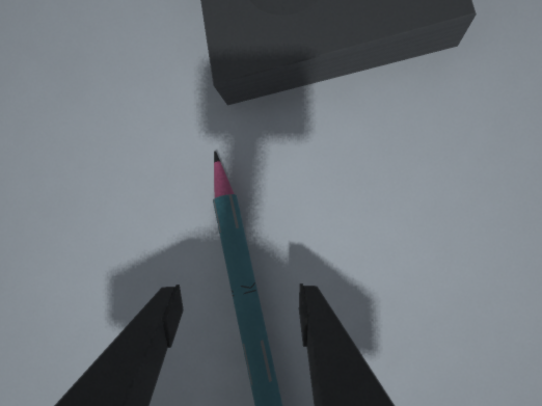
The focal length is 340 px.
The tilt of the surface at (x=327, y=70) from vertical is 0°.
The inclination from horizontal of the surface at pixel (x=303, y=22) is 0°.
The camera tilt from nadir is 14°.
